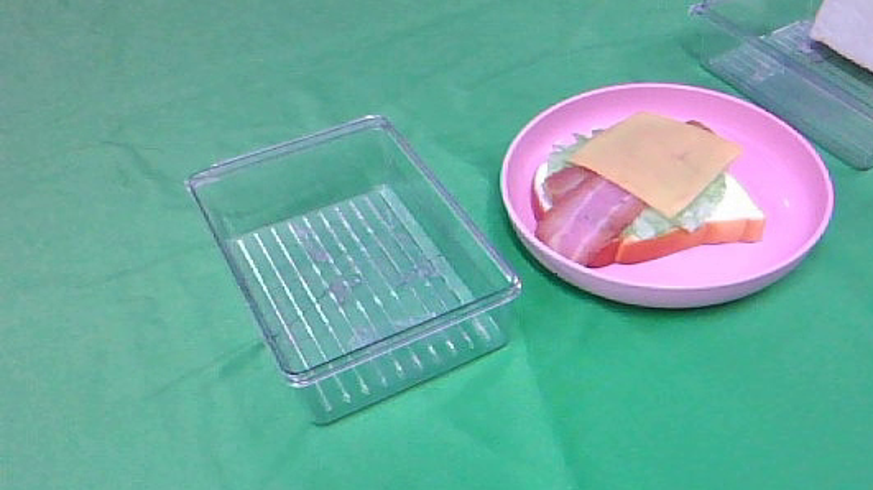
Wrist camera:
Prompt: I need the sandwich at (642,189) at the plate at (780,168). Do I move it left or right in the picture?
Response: right

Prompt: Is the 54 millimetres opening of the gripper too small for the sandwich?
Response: yes

